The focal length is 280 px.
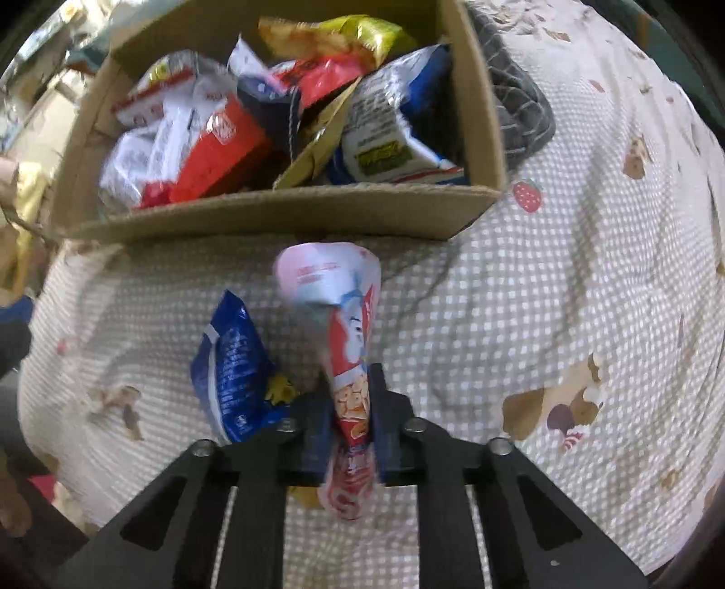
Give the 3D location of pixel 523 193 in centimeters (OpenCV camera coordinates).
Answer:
(10.5, -6.6, 13.7)

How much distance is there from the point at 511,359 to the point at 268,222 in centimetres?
13.6

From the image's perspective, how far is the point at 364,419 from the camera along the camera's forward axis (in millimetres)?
91

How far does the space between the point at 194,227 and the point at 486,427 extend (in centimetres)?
18.6

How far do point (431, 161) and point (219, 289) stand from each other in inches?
5.16

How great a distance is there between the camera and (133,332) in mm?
159

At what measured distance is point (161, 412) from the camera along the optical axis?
0.149m

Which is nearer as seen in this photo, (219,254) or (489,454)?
(489,454)

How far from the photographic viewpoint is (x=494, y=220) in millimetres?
135

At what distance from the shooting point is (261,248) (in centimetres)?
15.3

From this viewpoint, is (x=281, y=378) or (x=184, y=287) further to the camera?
(x=184, y=287)

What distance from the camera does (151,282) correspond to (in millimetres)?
162

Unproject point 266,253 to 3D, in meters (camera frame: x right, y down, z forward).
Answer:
(-0.048, -0.027, 0.152)

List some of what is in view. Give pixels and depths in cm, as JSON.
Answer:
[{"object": "blue snack packet", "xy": [231, 363], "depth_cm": 10.8}, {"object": "open cardboard box", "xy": [281, 213], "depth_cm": 11.0}, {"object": "dark grey cloth", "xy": [521, 113], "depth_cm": 12.6}]

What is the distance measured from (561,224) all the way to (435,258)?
0.281 feet

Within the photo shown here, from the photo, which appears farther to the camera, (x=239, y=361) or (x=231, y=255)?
(x=231, y=255)

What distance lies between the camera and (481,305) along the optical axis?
126 mm

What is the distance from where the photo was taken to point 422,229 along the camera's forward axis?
0.404ft
